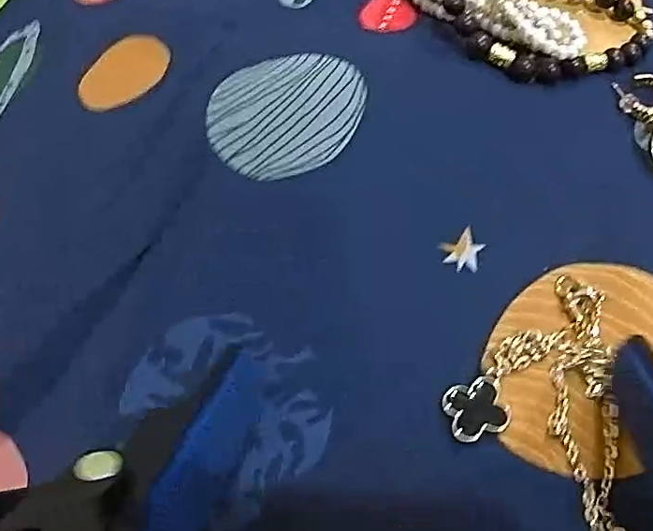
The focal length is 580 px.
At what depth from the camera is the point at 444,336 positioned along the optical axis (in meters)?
0.127

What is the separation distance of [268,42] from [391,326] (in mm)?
111

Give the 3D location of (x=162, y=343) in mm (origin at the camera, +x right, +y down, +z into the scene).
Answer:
(-40, 19, 135)

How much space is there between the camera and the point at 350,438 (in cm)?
11.8

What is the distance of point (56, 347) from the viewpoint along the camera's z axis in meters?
0.138

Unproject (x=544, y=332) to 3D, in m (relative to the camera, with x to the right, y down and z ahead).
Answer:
(0.048, 0.016, 0.123)

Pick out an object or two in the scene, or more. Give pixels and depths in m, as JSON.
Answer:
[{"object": "black clover pendant", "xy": [475, 409], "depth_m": 0.117}]

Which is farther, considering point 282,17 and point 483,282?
point 282,17

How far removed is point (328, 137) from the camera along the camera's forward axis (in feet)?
0.525

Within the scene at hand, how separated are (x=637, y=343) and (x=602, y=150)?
67 mm

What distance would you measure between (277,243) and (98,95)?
3.74 inches

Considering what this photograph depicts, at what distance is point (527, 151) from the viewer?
14.9 centimetres

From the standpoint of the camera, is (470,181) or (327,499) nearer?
(327,499)

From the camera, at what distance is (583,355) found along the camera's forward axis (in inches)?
4.67

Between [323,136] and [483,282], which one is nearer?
[483,282]

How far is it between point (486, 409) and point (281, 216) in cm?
7.0

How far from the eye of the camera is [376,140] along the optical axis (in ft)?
0.517

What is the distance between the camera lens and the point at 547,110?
15.5 centimetres
